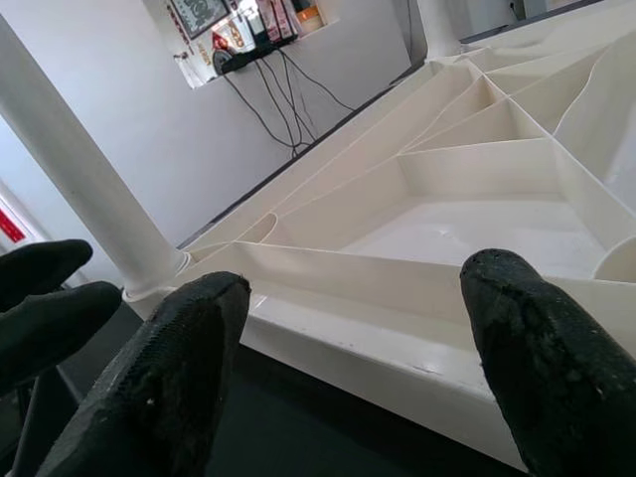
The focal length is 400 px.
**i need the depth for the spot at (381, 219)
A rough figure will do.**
0.25 meters.

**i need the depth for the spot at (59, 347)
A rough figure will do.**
0.17 meters.

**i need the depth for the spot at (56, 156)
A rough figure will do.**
0.24 meters.

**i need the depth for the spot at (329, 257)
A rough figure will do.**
0.17 meters.

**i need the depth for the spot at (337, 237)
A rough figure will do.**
0.25 meters.

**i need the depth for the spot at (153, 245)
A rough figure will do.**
0.27 meters.

